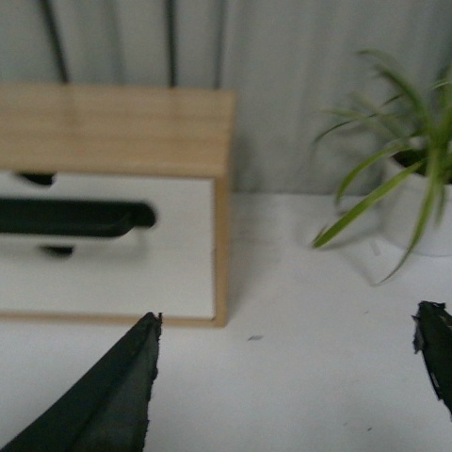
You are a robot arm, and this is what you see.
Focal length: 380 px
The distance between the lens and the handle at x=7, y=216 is 334mm.
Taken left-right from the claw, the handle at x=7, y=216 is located 218mm to the left.
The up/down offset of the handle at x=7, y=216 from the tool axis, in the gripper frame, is 86mm down.
